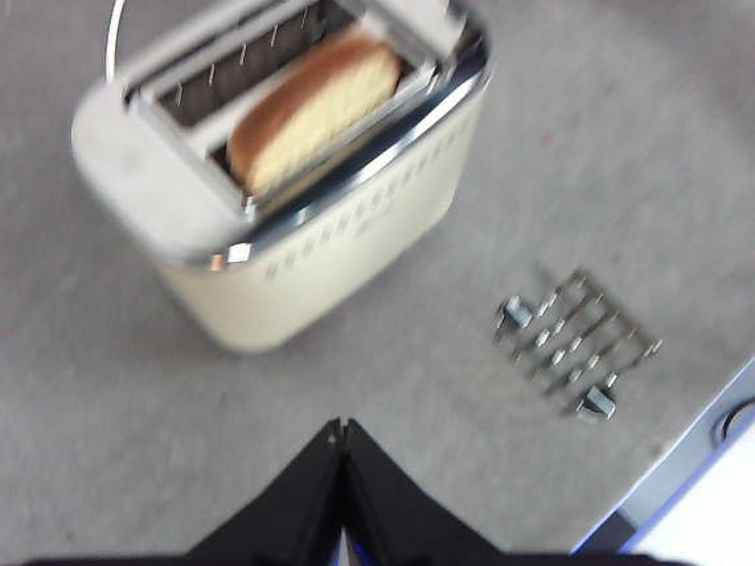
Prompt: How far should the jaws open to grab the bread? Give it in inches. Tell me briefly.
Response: About 1.6 inches across.

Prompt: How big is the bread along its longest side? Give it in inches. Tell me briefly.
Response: I'd put the bread at 4.5 inches.

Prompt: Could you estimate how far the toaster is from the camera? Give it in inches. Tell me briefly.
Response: About 13.1 inches from the camera.

